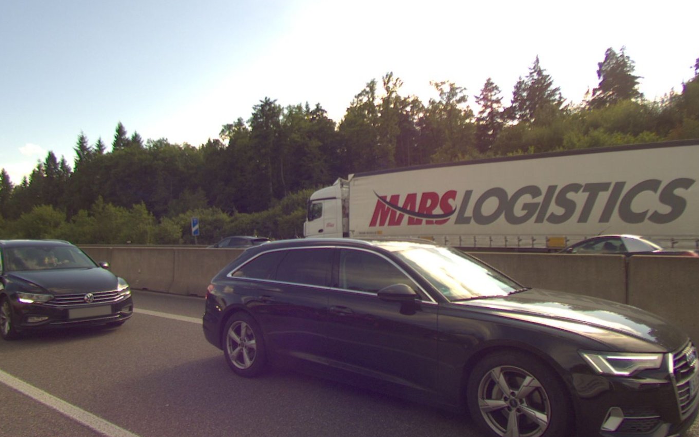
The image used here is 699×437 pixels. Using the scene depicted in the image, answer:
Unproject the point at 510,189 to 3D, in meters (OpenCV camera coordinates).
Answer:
(5.65, -0.99, 18.63)

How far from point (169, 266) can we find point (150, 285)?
94cm

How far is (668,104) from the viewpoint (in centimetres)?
5114

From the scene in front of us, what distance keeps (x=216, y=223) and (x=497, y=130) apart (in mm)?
36121

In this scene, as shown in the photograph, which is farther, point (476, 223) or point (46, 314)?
point (476, 223)

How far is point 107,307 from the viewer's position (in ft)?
24.8

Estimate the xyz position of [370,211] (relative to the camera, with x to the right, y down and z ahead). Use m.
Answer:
(0.88, -0.30, 22.26)

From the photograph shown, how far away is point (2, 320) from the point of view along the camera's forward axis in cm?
737

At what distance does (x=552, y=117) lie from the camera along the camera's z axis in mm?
65149

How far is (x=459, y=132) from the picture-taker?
69.3 m

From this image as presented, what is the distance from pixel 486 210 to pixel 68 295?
15.0m

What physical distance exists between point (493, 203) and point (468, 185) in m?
1.15

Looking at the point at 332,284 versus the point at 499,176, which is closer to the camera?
the point at 332,284

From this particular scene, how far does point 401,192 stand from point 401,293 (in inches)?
640

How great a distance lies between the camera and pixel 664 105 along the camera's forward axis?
5186 cm

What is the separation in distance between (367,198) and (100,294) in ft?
51.4

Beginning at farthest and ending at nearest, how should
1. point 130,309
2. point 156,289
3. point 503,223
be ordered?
point 503,223 → point 156,289 → point 130,309

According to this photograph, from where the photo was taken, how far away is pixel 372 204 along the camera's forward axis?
22.2 m

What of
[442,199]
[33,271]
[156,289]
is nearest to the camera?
[33,271]

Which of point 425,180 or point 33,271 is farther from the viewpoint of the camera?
point 425,180

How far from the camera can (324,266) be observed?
5.24m

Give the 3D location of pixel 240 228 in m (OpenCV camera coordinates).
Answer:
(-11.70, 1.03, 54.72)

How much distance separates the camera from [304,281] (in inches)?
200
